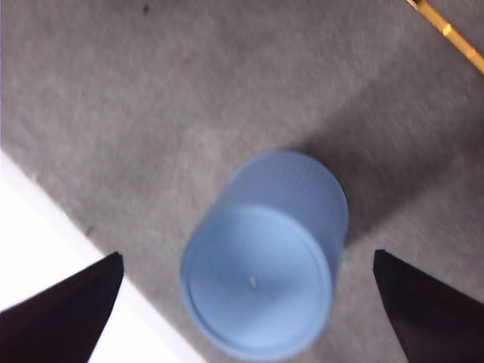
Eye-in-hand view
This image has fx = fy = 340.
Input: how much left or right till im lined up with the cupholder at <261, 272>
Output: 0.3 cm to the right.
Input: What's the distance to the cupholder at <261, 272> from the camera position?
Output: 11.7 cm.
